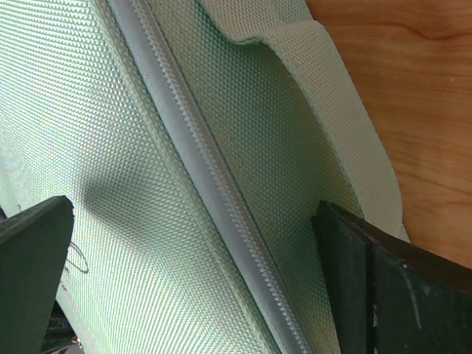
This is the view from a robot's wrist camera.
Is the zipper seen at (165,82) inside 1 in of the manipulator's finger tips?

nope

